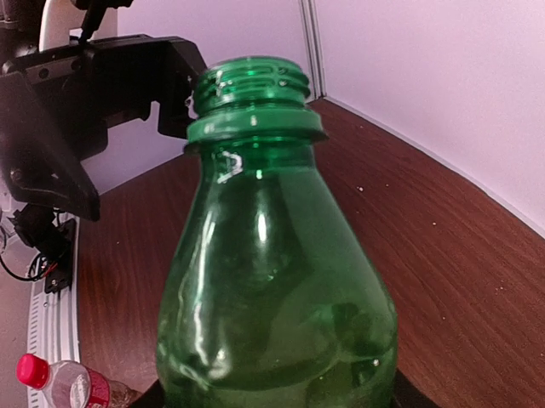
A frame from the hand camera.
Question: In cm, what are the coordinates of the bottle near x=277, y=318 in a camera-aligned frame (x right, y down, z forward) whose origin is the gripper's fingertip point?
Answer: -0.2, -3.5, -4.7

